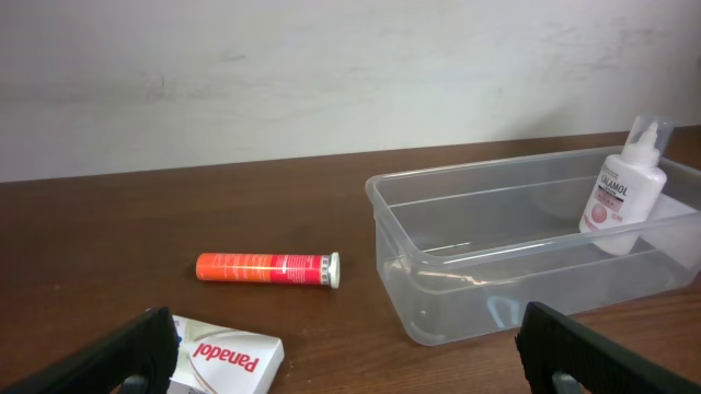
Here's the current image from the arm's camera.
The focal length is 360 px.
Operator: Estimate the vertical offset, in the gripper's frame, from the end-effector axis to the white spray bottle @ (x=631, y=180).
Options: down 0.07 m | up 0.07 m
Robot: down 0.07 m
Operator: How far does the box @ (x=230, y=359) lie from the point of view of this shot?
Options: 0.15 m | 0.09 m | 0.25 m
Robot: 0.25 m
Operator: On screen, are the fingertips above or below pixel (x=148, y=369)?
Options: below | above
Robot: above
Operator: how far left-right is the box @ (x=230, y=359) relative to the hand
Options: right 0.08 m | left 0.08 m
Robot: left 0.08 m
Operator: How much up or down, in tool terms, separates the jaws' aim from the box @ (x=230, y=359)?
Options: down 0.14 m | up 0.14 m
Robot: down 0.14 m
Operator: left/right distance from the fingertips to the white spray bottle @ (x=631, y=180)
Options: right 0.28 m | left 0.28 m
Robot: right 0.28 m
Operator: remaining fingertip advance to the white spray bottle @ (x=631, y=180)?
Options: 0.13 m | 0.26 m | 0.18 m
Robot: 0.26 m
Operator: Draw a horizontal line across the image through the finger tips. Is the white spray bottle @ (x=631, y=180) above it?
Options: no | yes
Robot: yes
